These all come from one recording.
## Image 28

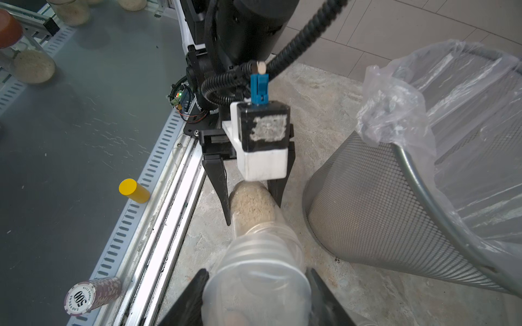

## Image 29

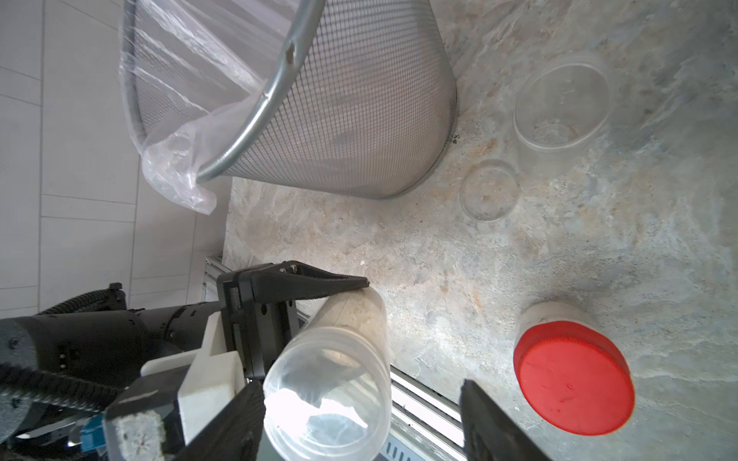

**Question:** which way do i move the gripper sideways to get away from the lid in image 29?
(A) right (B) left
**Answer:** B

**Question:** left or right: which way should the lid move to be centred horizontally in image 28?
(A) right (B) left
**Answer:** A

